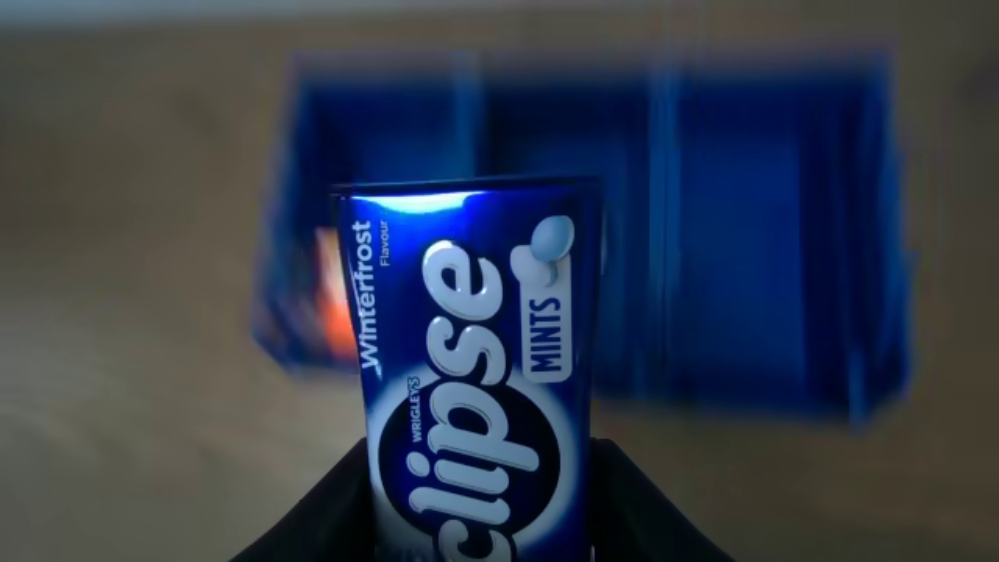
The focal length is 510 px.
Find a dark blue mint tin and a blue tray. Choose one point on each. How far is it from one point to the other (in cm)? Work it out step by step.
Dark blue mint tin: at (473, 252), depth ≈ 6.4 cm
Blue tray: at (754, 291), depth ≈ 30.1 cm
Gap in the image plane ≈ 15.6 cm
Depth gap = 30.1 − 6.4 = 23.7 cm
Total distance = √(gap in the image plane² + depth gap²) = √(15.6² + 23.7²) = 28.4 cm
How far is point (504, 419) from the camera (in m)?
0.065
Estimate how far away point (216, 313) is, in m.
0.356
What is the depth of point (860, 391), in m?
0.235
